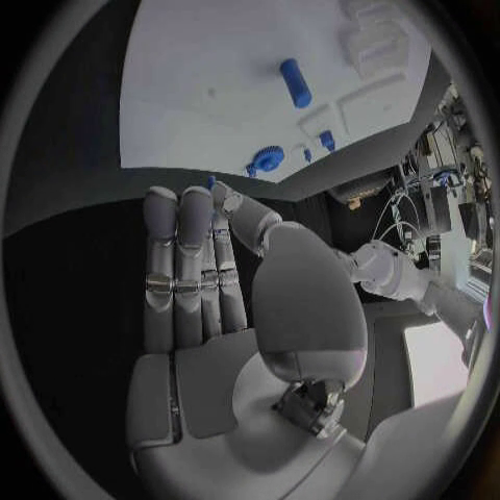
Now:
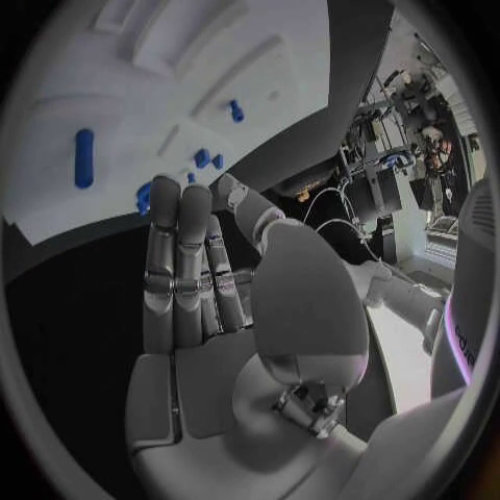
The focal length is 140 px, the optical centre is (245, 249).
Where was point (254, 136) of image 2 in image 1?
[357, 134]
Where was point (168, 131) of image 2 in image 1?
[318, 106]
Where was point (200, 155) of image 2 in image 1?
[325, 136]
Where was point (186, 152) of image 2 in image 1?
[314, 129]
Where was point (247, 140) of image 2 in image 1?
[352, 135]
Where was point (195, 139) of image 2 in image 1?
[327, 120]
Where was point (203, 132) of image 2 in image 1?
[335, 118]
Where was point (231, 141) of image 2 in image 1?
[343, 132]
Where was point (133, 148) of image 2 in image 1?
[290, 105]
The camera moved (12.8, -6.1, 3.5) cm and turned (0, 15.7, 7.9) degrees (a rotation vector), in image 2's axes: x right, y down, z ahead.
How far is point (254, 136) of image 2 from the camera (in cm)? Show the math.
Match in image 1: (357, 134)
Lens distortion: too large to triangulate
Estimated depth ≈ 21.6 cm
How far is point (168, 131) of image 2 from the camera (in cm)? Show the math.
Match in image 1: (318, 106)
Lens distortion: too large to triangulate
Estimated depth ≈ 12.6 cm
